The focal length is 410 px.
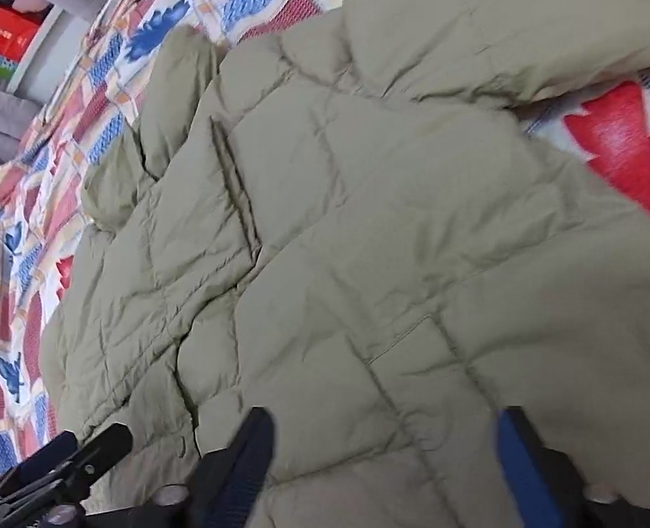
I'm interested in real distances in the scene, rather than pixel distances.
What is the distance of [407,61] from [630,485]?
0.712 feet

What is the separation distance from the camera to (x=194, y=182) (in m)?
0.285

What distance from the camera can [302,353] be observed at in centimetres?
19.6

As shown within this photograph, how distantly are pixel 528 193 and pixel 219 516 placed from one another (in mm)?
150

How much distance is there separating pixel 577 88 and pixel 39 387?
0.723 meters

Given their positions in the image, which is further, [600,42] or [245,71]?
[245,71]

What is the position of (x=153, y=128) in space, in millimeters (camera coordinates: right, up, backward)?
(-162, 129, -340)

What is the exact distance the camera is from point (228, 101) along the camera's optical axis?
300 millimetres

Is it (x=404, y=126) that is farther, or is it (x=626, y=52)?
(x=404, y=126)

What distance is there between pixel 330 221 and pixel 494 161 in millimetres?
86

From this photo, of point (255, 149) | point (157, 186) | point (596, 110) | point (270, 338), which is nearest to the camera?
point (596, 110)

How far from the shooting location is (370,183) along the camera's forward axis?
19.2 centimetres

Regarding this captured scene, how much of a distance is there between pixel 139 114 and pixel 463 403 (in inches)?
15.22

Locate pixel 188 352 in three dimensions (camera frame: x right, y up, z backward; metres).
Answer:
(-0.095, -0.058, -0.261)

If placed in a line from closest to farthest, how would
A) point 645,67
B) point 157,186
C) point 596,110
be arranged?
point 645,67 < point 596,110 < point 157,186

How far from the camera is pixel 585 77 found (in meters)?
0.134

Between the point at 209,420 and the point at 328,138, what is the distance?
183 millimetres

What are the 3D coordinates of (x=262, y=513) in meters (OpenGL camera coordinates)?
(-0.037, -0.129, -0.182)

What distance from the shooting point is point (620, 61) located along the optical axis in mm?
122

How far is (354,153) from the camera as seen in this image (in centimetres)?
20.5

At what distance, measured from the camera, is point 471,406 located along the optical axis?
0.457 ft

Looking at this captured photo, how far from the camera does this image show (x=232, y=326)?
238mm
